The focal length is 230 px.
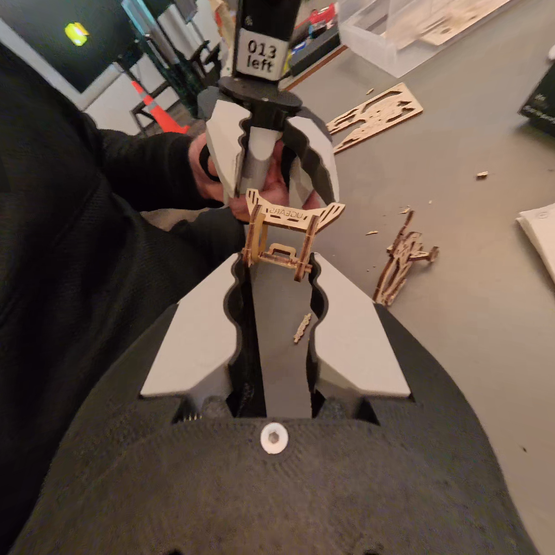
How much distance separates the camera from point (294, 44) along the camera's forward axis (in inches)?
24.76

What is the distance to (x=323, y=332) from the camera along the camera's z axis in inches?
3.14

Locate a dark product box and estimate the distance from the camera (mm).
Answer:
(540, 102), 204 mm

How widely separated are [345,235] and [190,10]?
3.09 metres

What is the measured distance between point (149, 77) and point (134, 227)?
4.15 m

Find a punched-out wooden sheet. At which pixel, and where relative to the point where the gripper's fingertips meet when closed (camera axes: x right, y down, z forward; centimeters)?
(375, 114), offset (14.2, -22.3, 18.7)

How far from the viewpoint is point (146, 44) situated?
1.70 meters

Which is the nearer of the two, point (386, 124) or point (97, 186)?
point (97, 186)

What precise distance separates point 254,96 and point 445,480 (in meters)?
0.23

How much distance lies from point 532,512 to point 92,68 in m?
4.27

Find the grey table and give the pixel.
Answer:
(450, 330)

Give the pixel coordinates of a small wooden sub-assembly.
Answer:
[279,237]

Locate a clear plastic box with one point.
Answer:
(405, 29)

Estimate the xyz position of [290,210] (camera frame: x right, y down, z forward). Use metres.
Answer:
(0.007, -0.036, 0.126)

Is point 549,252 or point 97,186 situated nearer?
point 549,252

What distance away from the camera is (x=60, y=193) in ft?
0.59

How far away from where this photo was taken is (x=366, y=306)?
0.09 m

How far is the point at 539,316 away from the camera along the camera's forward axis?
0.515 feet

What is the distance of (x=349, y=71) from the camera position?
0.45m

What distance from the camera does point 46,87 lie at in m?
0.22

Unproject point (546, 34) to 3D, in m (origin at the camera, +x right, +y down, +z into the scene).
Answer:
(0.307, -0.278, 0.266)

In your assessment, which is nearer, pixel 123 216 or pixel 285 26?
pixel 285 26
